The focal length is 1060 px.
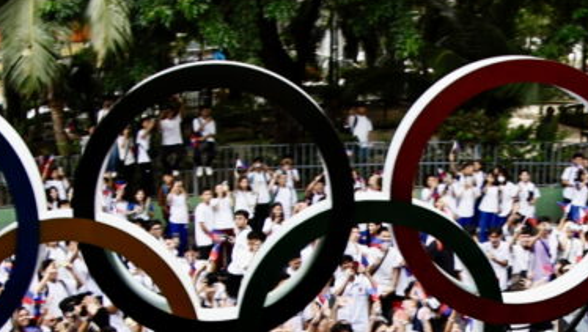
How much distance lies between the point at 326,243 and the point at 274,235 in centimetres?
34

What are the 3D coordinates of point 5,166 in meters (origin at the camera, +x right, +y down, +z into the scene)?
(-1.82, 0.00, 6.64)

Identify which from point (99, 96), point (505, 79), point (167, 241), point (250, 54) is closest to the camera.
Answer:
point (505, 79)

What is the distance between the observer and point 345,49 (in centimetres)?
2289

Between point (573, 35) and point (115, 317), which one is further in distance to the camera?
point (573, 35)

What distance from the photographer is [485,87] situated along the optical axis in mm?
6643

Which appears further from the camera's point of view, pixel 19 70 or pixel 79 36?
pixel 79 36

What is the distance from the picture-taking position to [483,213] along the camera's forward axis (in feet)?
50.5

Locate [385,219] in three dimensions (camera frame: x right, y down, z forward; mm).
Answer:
(590, 345, 6793)

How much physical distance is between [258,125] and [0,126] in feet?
47.5

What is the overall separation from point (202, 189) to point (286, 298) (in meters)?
11.0

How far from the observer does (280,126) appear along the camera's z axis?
2048 centimetres

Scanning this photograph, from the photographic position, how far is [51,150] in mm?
21137

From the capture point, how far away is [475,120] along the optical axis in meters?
19.9

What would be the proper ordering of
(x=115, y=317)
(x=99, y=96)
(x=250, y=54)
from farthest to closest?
(x=99, y=96), (x=250, y=54), (x=115, y=317)

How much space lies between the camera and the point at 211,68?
6.55 metres

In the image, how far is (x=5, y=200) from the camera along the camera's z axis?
1891 centimetres

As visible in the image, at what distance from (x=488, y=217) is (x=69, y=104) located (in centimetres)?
994

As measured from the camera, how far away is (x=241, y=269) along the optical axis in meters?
13.1

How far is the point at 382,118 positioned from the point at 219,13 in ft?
18.7

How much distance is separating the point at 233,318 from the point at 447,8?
46.2 feet

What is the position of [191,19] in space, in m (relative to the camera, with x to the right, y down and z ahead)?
(-1.71, -2.42, 17.71)
